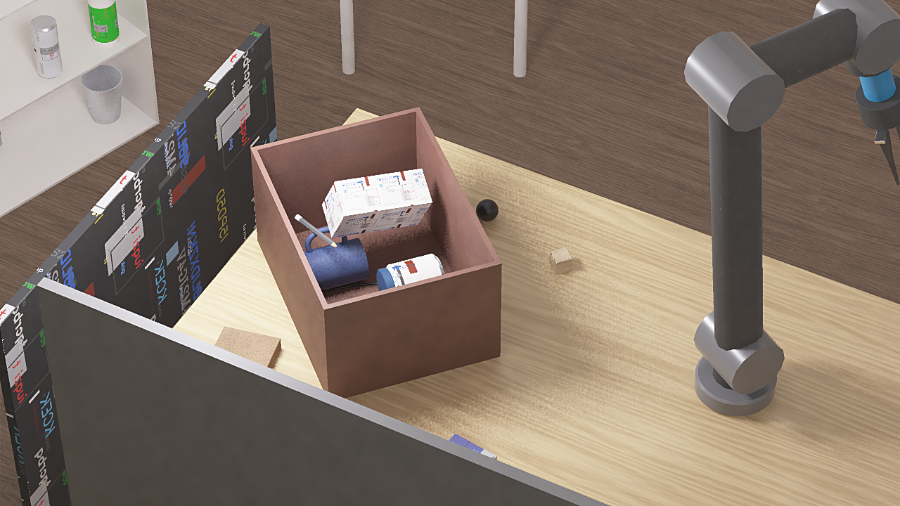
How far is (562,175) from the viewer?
225.48 inches

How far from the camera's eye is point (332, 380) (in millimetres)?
4357

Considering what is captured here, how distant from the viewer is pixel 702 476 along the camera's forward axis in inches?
168.40

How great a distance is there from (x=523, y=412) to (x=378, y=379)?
243 millimetres

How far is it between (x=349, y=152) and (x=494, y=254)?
1.291 ft

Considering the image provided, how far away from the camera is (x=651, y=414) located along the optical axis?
172.06 inches

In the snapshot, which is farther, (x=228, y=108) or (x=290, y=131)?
(x=290, y=131)

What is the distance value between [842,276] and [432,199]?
124.0cm

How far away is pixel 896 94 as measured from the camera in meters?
4.125

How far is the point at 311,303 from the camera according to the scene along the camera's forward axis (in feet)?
14.167

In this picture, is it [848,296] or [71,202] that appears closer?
[848,296]

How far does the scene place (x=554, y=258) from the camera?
4582mm

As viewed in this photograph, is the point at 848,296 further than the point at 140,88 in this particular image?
No

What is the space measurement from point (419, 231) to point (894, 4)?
188.4 centimetres

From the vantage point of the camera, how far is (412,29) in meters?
6.068

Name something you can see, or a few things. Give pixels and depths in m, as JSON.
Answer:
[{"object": "ball", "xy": [486, 210], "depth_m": 4.660}, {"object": "pencil", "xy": [316, 230], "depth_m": 4.511}]

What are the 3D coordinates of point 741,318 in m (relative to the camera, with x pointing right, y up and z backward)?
(0.460, -0.104, -4.231)

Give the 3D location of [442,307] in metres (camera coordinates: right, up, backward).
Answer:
(-0.012, -0.088, -4.328)
